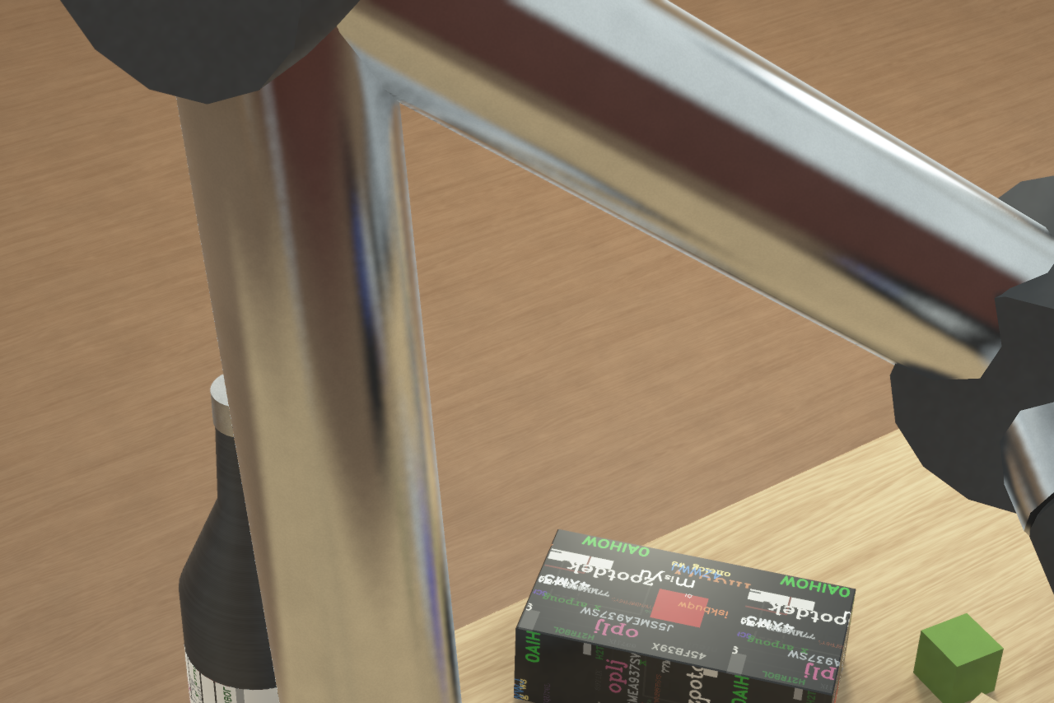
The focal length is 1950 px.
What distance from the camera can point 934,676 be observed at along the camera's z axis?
115.1 cm

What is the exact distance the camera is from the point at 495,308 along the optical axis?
259.5 cm

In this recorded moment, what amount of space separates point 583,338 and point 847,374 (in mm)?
342

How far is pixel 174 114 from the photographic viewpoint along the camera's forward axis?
302.1 centimetres

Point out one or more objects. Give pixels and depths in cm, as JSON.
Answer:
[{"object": "block", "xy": [958, 659], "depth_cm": 113.2}]

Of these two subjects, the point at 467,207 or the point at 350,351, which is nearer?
the point at 350,351

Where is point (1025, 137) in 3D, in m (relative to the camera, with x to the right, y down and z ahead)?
(0.773, -0.332, 3.027)

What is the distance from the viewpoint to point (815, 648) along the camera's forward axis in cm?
110.4

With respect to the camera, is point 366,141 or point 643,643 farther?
point 643,643

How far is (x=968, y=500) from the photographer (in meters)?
1.308

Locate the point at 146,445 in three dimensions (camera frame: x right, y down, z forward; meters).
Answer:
(-0.454, 0.113, 2.332)

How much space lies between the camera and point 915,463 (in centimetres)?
134.0

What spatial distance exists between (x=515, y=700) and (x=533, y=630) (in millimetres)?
57

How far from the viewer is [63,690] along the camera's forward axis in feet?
6.543

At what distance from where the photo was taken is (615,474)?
7.573 ft

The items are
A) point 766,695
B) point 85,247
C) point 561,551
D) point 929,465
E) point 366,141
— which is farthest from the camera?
point 85,247

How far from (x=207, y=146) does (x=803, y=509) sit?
2.466ft

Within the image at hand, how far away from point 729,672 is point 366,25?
1.916 ft
